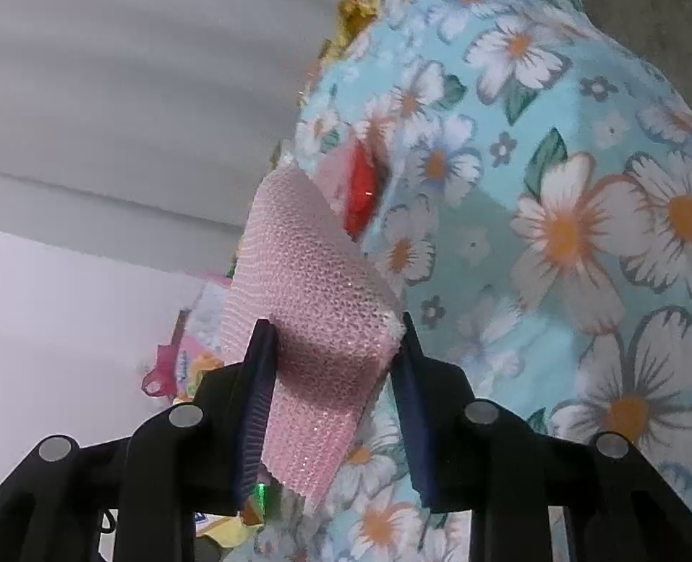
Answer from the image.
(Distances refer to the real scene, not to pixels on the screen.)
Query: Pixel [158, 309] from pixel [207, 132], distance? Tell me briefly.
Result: Best guess: 59.5cm.
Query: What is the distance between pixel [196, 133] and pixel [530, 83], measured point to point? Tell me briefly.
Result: Best guess: 113.6cm.
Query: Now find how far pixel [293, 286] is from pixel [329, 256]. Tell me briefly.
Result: Looks like 1.4cm.
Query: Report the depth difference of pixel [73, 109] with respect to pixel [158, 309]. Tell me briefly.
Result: About -35.0cm.
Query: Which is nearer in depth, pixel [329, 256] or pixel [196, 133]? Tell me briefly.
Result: That would be pixel [329, 256].
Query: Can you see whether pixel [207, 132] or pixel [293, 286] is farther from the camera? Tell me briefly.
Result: Pixel [207, 132], I'd say.
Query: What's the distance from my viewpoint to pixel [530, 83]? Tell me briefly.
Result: Approximately 19.0cm.
